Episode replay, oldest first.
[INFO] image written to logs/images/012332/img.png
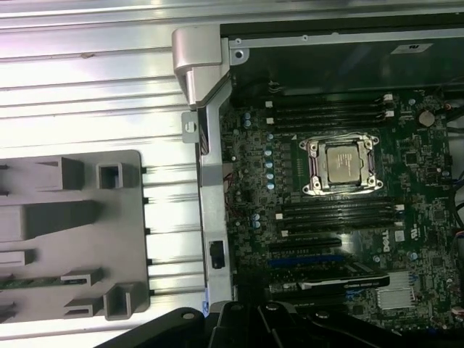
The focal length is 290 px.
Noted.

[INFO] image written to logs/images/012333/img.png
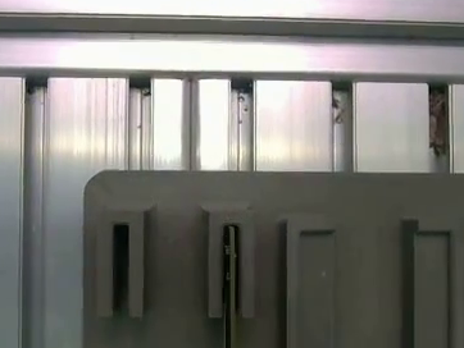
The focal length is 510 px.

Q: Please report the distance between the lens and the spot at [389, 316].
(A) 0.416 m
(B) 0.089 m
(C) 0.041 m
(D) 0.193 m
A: D
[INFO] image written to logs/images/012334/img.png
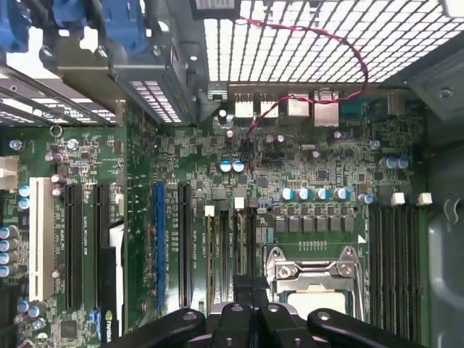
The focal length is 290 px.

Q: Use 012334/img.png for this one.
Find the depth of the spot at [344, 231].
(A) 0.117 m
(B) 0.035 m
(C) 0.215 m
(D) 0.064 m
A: C
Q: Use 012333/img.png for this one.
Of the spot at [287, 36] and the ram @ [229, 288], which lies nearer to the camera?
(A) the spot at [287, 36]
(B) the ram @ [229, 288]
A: B
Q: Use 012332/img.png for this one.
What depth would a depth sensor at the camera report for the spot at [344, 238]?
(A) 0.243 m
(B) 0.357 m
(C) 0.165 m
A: B
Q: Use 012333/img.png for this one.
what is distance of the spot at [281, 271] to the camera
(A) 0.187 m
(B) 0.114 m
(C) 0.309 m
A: A
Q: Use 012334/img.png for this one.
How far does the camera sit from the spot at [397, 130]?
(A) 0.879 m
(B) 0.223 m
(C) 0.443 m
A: B
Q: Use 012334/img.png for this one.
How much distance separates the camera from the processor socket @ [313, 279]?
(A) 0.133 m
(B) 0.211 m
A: B
